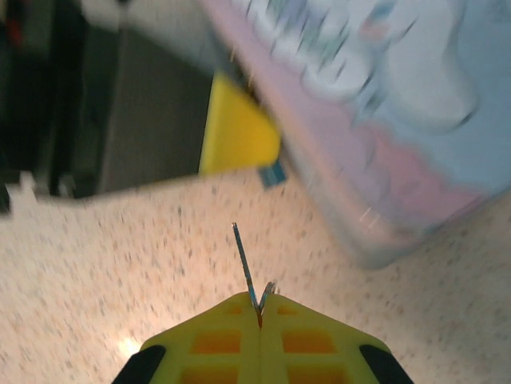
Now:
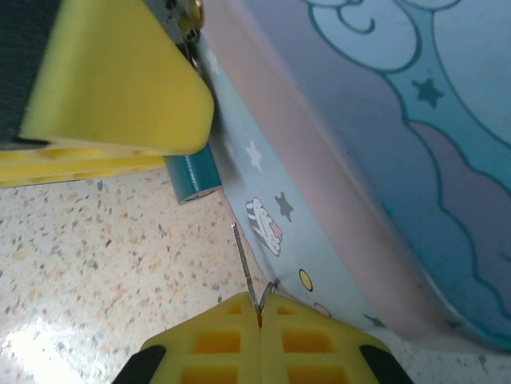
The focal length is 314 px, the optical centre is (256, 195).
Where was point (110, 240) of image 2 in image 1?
[192, 251]
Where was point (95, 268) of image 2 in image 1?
[183, 273]
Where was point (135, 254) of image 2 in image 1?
[211, 259]
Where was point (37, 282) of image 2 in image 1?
[145, 288]
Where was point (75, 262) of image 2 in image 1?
[169, 270]
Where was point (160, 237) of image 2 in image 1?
[227, 245]
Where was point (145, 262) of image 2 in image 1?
[219, 265]
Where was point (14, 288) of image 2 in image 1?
[131, 293]
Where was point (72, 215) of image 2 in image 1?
[162, 235]
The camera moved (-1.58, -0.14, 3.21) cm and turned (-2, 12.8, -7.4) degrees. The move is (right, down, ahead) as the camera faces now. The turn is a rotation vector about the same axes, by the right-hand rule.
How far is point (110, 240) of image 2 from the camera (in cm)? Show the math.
Match in image 1: (192, 251)
Lens distortion: small
With the camera's turn undone = (192, 251) rotated by (2, -12.8, 7.4) degrees = (108, 230)
Disparity in y = 230 - 240 = -10 px
Pixels from centre = 230 - 195 = 35 px
Depth = (focal length * move down - pixels from centre * move ahead) / disparity = (314 * (-0.14) - 35 * 3.21) / (-10) = (-43.96 - 112.35) / (-10) = -156.31 / (-10) = 15.6 cm
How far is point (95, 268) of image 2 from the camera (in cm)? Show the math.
Match in image 1: (183, 273)
Lens distortion: small
With the camera's turn undone = (183, 273) rotated by (2, -12.8, 7.4) degrees = (95, 252)
Disparity in y = 252 - 268 = -16 px
Pixels from centre = 252 - 195 = 57 px
Depth = (focal length * move down - pixels from centre * move ahead) / disparity = (314 * (-0.14) - 57 * 3.21) / (-16) = (-43.96 - 182.97) / (-16) = -226.93 / (-16) = 14.2 cm
